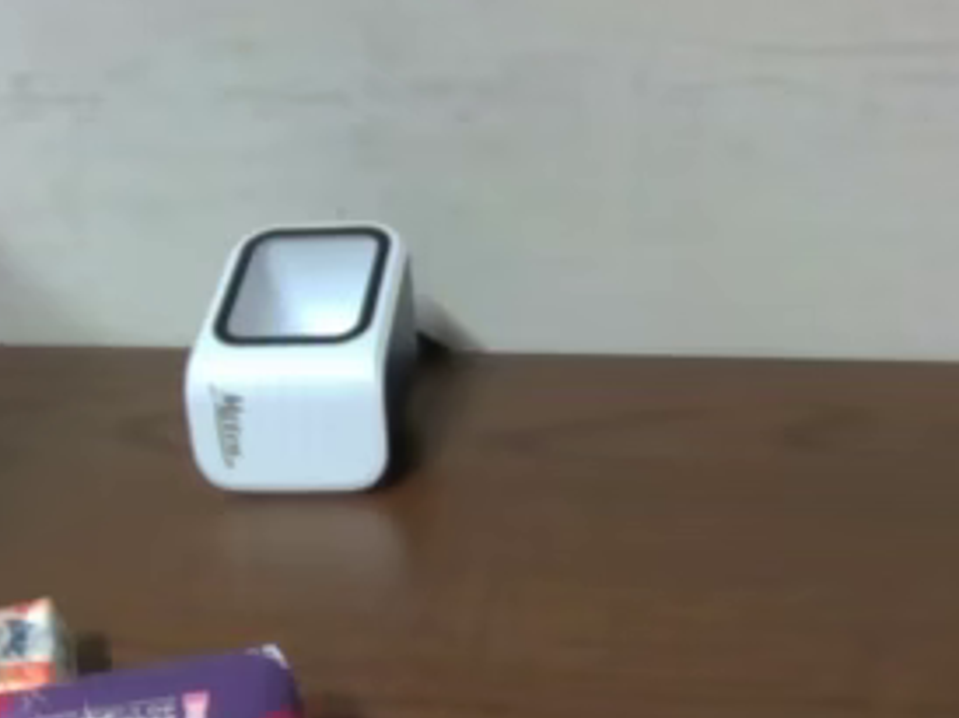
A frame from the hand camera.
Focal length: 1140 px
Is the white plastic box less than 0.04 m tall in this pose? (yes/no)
no
